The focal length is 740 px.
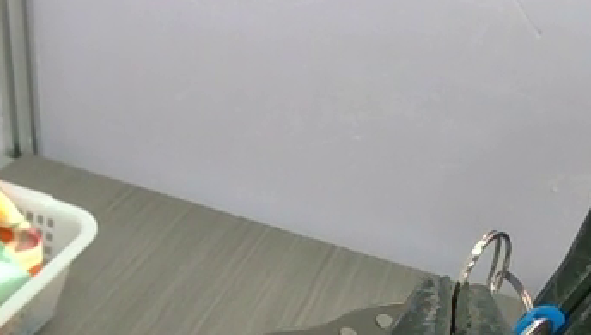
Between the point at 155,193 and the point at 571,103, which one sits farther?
the point at 155,193

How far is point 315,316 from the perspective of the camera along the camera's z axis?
2.635ft

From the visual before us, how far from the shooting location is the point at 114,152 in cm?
100.9

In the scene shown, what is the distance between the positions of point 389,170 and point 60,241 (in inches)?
13.95

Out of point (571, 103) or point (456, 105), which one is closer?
point (571, 103)

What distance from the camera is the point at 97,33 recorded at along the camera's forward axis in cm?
94.5

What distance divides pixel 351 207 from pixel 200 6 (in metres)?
0.29

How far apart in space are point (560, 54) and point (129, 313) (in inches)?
20.17

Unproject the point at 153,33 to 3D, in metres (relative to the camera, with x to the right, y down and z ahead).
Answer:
(-0.155, -0.153, 0.917)

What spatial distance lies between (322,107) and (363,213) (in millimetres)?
141

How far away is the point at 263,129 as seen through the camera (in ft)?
3.01

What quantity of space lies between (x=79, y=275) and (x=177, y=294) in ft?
0.33

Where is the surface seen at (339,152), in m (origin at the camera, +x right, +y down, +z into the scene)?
(0.055, -0.018, 0.891)

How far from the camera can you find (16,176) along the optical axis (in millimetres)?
989

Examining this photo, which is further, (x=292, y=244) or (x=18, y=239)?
(x=292, y=244)

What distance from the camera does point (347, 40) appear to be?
32.70 inches

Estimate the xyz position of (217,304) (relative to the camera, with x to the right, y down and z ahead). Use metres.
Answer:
(-0.078, 0.145, 0.809)

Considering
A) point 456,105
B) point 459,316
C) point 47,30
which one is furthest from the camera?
point 47,30

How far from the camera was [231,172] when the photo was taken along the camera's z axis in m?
0.96

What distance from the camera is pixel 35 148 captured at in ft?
3.44

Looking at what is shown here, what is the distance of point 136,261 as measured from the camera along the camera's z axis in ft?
2.82

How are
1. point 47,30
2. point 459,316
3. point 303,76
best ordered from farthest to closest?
point 47,30
point 303,76
point 459,316

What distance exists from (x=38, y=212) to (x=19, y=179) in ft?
0.83
